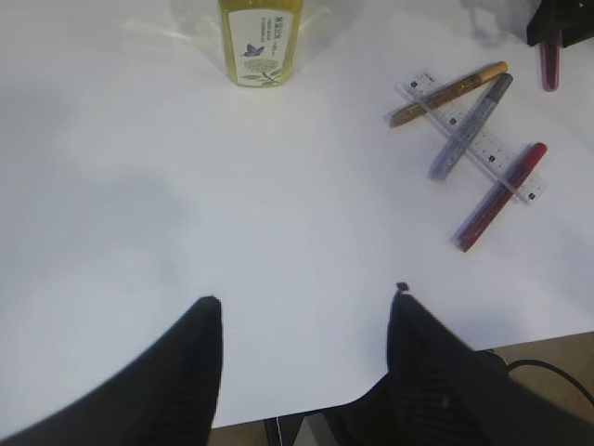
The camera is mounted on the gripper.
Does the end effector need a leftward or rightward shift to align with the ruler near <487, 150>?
I'm going with right.
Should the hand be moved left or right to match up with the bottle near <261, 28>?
Confirmed: left.
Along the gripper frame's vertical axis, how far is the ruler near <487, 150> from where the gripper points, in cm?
You'd move 3.5 centimetres down.
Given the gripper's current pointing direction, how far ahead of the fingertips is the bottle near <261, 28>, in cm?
That'd be 24.7 centimetres.
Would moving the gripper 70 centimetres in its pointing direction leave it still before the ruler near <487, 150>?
no
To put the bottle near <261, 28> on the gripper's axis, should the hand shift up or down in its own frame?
The gripper should go up.
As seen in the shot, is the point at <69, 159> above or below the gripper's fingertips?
The point at <69, 159> appears above the gripper's fingertips in the shot.
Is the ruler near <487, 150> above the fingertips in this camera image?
Yes.
